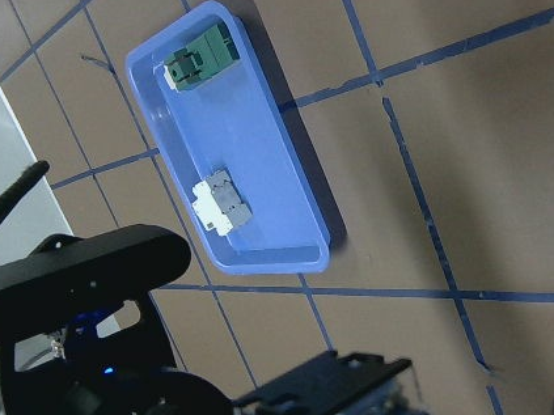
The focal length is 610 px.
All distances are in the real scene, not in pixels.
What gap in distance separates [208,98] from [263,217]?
17.0cm

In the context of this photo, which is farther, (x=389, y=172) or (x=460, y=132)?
(x=389, y=172)

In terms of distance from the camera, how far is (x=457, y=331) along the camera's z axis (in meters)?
0.64

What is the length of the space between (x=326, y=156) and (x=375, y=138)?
7.8cm

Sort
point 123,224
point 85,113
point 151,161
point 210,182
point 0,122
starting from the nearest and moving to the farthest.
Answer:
1. point 210,182
2. point 151,161
3. point 85,113
4. point 123,224
5. point 0,122

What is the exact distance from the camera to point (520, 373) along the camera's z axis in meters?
0.61

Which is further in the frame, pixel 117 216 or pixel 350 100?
pixel 117 216

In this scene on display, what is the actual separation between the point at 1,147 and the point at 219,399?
1.59 metres

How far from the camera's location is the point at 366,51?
57.3 cm

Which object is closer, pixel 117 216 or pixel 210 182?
pixel 210 182

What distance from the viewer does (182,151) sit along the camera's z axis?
0.88 metres

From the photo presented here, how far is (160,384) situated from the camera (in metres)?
0.24

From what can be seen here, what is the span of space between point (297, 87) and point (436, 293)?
0.881ft

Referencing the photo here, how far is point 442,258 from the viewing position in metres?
0.62

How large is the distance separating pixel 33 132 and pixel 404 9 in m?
0.95

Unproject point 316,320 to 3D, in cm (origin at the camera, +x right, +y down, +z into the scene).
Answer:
(5.4, 15.3, 82.8)

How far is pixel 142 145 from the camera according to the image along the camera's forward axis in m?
0.97

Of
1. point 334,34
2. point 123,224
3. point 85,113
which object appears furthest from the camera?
point 123,224

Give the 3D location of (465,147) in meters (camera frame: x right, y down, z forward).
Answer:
(0.170, -0.054, 0.538)

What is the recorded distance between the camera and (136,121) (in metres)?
0.94

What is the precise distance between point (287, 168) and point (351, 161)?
10.7 cm

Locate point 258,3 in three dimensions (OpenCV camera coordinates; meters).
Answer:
(-0.019, -0.218, 0.648)

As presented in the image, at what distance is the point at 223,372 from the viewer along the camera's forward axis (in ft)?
3.64
